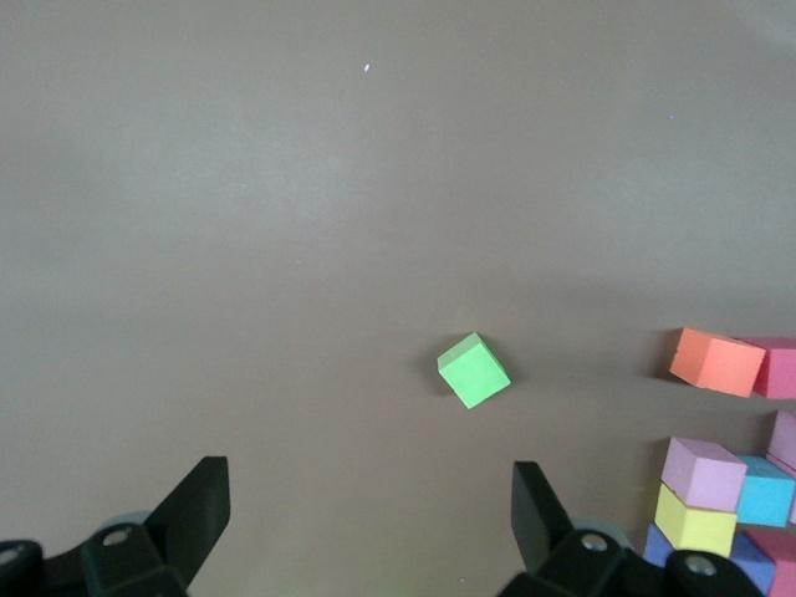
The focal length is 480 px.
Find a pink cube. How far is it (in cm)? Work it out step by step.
Position in the image: (703, 473)
Opposite edges: (696, 506), (711, 443)
Size in the image = √((711 - 696)² + (506 - 443)²) = 65 px
Physical size ≈ 8.2 cm
Distance = focal length · physical size / size in the image = 480 · 8.2 / 65 = 60.6 cm
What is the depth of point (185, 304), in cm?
63.0
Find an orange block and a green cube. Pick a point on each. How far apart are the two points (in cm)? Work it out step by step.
Orange block: pixel (712, 361), depth ≈ 54.3 cm
Green cube: pixel (470, 370), depth ≈ 56.0 cm
Offset in the image plane ≈ 27.3 cm
Depth offset = 56.0 - 54.3 = 1.7 cm
Straight-line distance = √(offset in the image plane² + depth offset²) = √(27.3² + 1.7²) = 27.4 cm
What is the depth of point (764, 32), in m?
0.54
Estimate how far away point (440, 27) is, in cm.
55.7
